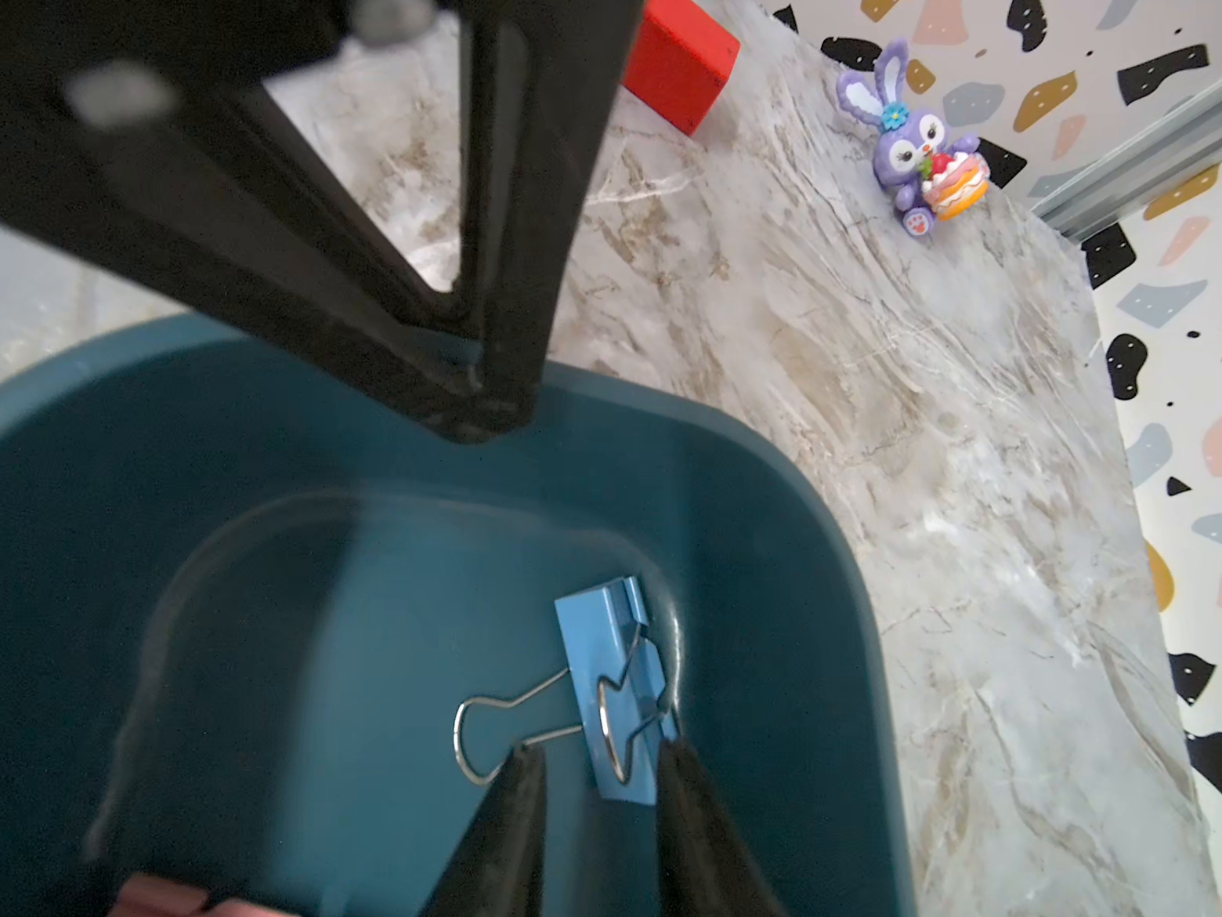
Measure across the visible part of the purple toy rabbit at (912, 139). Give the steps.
Physical span ≈ 8.4 cm
Edge pixels: (873, 77), (959, 211)
Span in the image = √((959 - 873)² + (211 - 77)²) = 159 px
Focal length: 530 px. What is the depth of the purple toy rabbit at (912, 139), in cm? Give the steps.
Distance from the camera = focal length · physical span / span in the image = 530 · 8.4 / 159 = 28.0 cm
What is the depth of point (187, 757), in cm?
11.2
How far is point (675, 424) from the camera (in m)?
0.11
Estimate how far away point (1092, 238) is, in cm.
43.0
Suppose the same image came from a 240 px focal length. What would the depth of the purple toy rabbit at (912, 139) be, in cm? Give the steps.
Distance from the camera = focal length · physical span / span in the image = 240 · 8.4 / 159 = 12.7 cm
